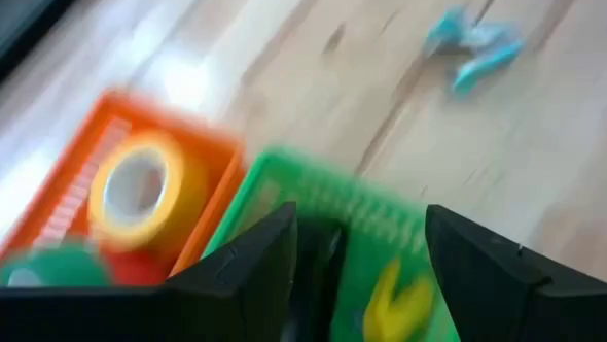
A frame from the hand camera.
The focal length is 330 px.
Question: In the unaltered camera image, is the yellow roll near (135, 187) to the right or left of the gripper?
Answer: left

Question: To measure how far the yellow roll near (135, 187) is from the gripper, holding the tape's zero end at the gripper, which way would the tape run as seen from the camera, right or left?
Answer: left

